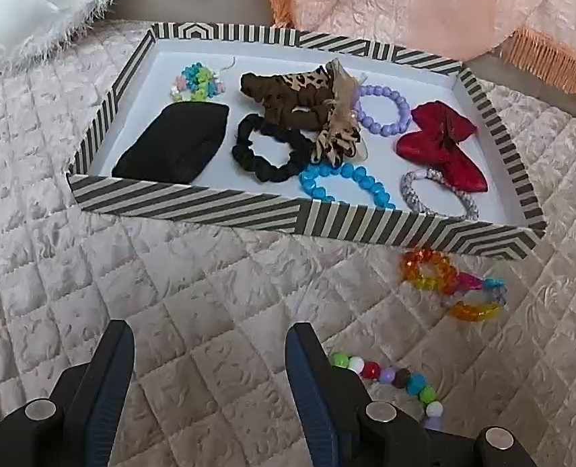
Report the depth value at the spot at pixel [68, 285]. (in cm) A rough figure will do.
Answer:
22
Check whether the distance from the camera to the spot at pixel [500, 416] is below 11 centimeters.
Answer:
no
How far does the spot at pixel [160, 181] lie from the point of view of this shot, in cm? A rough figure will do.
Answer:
24
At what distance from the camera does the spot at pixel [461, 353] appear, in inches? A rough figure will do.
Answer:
9
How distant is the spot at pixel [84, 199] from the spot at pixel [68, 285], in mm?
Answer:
59
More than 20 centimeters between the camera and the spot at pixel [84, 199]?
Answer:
yes
